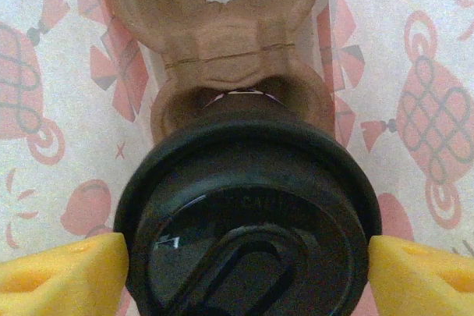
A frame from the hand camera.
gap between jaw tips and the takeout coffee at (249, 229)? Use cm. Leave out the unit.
2.0

